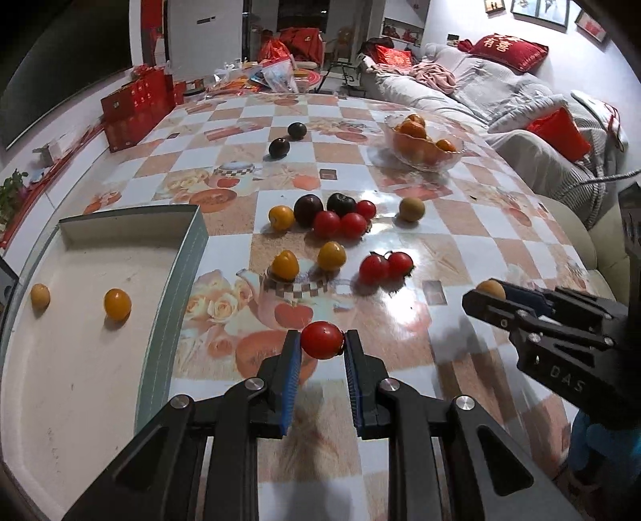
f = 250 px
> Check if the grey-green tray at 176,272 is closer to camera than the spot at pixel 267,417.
No.
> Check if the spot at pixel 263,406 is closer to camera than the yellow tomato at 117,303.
Yes.
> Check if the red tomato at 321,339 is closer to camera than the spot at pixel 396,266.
Yes.
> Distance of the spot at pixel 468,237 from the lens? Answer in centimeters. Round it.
About 24 cm.
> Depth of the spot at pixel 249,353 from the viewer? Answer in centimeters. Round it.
About 15 cm.
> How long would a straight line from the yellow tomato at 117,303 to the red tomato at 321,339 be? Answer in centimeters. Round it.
About 15 cm.
